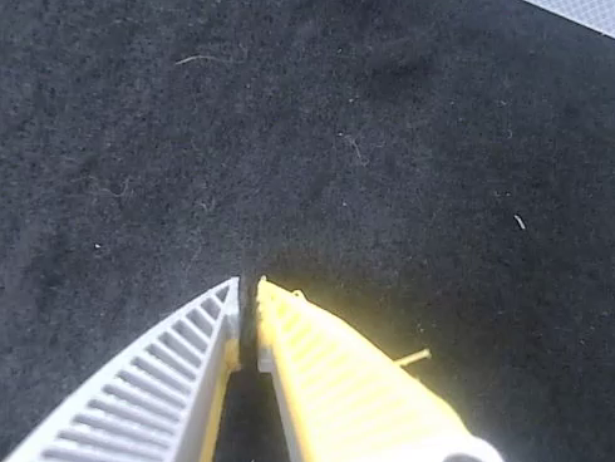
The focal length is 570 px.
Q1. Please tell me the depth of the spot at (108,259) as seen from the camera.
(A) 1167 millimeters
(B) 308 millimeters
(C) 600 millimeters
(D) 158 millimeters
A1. D

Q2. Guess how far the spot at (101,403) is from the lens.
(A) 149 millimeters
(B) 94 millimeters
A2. B

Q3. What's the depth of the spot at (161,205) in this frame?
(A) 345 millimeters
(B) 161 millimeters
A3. B

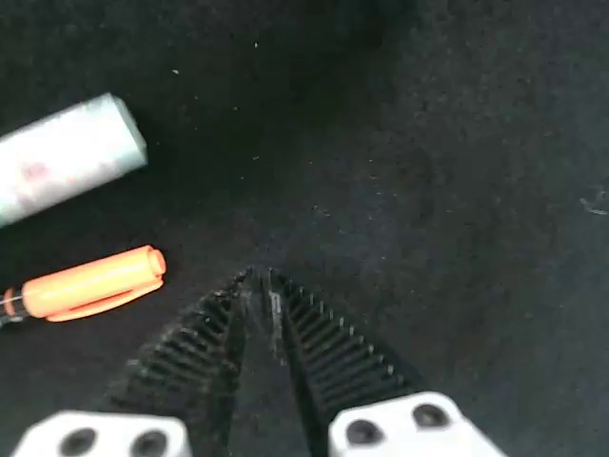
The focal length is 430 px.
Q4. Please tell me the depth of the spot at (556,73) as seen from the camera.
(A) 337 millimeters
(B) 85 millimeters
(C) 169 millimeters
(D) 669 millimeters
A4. C

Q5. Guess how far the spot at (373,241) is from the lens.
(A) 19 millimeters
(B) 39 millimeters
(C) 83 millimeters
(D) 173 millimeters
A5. D

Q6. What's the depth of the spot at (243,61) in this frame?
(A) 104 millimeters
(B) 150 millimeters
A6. B

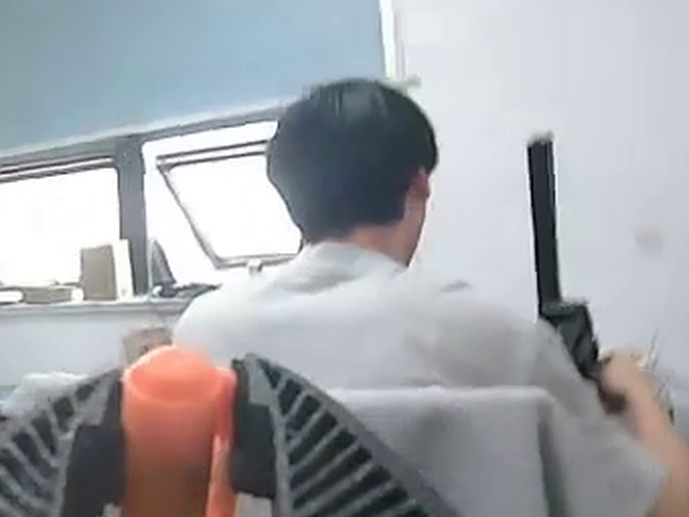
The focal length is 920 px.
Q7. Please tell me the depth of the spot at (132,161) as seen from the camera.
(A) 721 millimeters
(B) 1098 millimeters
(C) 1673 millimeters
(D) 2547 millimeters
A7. D

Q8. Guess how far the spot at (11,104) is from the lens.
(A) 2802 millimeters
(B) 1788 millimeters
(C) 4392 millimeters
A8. A

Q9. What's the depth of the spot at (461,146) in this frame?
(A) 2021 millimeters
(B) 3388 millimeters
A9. A

